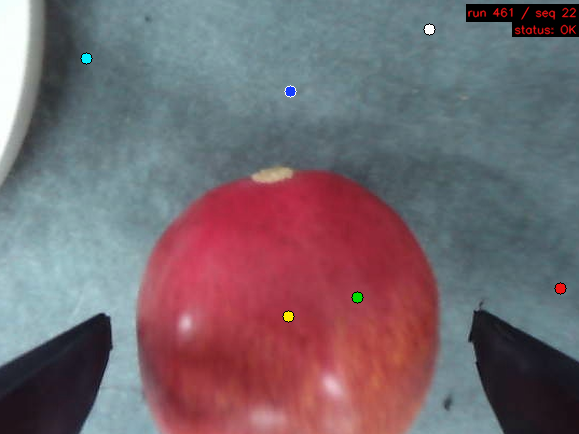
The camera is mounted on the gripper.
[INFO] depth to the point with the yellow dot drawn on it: 0.093 m.
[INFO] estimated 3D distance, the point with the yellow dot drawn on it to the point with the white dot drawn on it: 0.105 m.
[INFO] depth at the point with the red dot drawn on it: 0.154 m.
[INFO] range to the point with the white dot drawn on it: 0.151 m.
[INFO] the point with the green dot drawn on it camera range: 0.099 m.
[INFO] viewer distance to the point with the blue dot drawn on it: 0.160 m.
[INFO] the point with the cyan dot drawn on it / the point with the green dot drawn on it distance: 0.132 m.
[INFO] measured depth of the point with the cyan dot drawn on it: 0.171 m.
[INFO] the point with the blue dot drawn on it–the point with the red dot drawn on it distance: 0.107 m.
